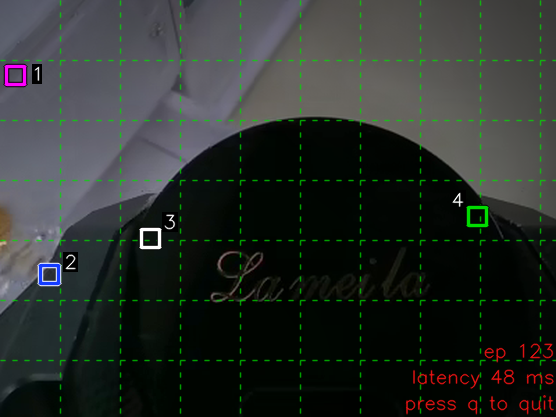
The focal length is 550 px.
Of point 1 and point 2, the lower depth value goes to point 2.
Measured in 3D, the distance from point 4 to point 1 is 88 millimetres.
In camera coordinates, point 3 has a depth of 70 millimetres.
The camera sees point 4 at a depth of 73 millimetres.
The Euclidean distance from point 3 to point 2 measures 13 millimetres.
